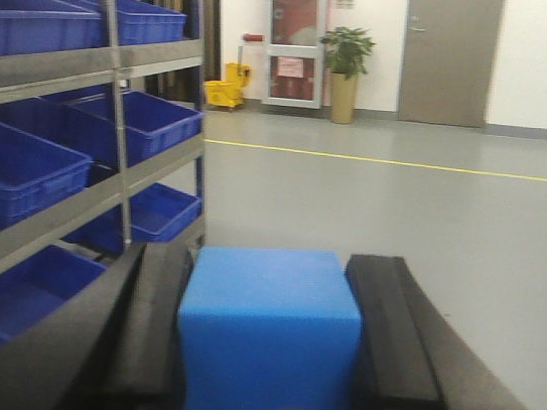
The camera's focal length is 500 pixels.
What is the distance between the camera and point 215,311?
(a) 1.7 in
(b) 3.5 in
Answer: b
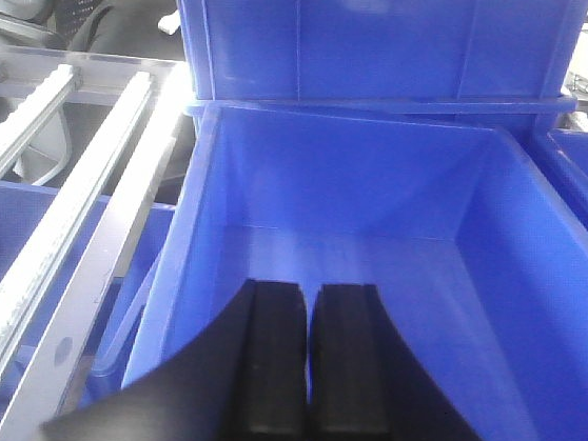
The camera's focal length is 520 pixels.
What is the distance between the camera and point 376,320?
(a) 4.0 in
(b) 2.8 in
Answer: a
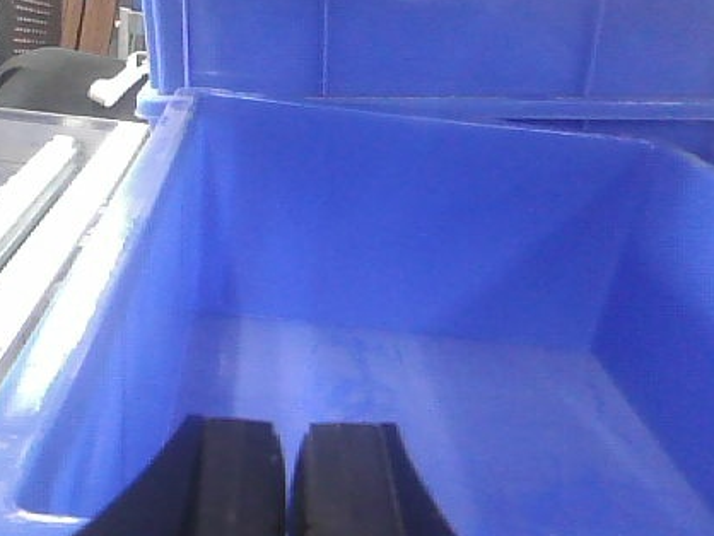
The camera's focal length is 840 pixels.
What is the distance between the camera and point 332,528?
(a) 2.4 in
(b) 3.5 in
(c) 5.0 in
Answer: b
